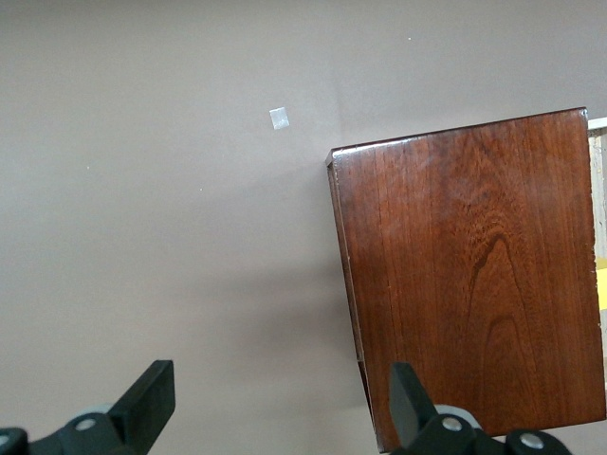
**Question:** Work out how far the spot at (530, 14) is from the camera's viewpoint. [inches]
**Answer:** 21.1 inches

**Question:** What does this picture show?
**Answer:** A glossy reddish-brown wooden object with a flat, grained top sits on a plain greyish surface, with black gripper fingers reaching in from the bottom edge.

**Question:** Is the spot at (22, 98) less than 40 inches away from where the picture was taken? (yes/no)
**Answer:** yes

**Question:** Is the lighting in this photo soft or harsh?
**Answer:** The lighting is soft, with only faint, blurry shadows.

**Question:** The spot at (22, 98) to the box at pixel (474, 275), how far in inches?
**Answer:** 26.9 inches

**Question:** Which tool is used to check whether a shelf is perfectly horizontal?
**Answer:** A spirit level is used for that.

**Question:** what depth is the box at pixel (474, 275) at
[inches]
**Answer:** 15.0 inches

